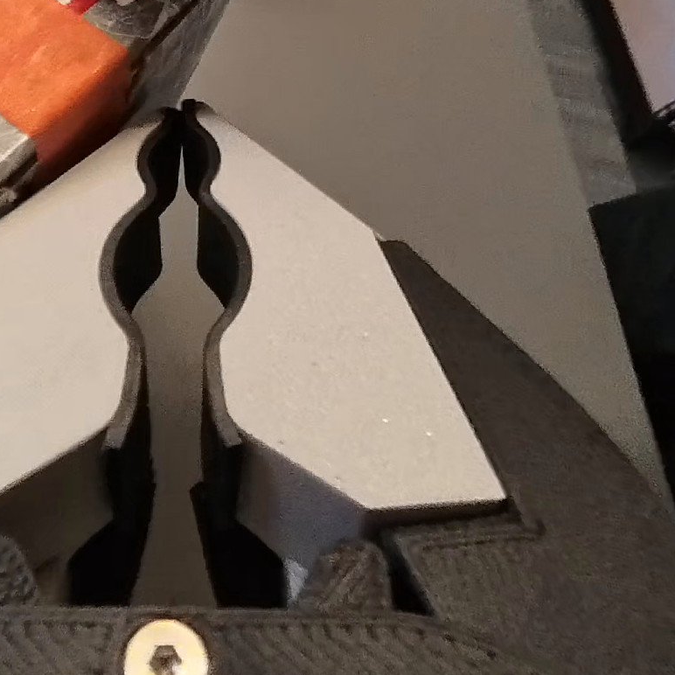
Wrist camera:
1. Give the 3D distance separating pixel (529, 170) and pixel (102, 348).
319 mm.
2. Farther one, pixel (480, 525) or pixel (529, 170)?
Pixel (529, 170).
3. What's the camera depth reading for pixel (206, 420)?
80 mm.
